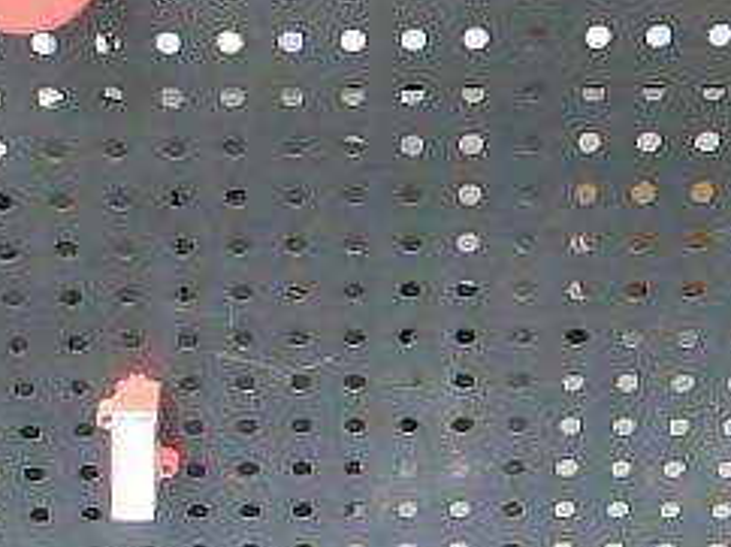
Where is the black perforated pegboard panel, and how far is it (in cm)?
(255, 113), 39.2 cm
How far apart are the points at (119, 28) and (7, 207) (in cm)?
6.2
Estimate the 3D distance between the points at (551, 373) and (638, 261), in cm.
4.4
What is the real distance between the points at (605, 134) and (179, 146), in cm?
11.3
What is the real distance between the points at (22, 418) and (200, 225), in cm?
8.5
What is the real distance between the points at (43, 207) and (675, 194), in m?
0.171
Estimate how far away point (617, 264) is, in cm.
41.2
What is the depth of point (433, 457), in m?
0.441
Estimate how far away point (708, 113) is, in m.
0.392
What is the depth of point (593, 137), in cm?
39.5
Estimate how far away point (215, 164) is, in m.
0.397
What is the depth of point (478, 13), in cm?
37.9
